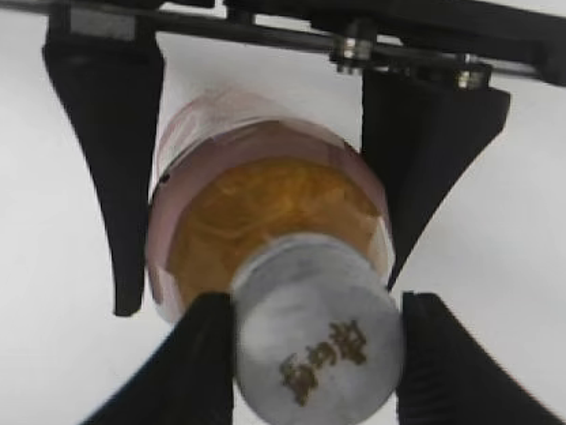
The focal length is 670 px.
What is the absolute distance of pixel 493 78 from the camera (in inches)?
13.35

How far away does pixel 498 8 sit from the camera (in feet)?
0.527

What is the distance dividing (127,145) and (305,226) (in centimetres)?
4.4

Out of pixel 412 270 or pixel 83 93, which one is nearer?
pixel 83 93

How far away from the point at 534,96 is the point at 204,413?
30.1cm

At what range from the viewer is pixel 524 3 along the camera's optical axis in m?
0.335

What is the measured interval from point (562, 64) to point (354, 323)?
113 mm

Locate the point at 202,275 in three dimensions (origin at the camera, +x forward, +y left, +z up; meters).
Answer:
(0.141, 0.017, -0.013)

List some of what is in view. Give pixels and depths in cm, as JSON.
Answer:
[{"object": "cap", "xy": [321, 356], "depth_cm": 10.7}]

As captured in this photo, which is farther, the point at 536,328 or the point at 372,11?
the point at 536,328

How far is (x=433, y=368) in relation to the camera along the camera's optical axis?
93 mm

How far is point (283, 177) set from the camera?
144 mm

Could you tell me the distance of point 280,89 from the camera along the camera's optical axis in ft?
1.053

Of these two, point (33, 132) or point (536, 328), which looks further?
point (536, 328)

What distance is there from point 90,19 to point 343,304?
81 mm

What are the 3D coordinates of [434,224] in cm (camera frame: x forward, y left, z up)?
(34.7, -8.0, -0.6)

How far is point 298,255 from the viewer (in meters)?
0.115

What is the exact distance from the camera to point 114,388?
331 millimetres
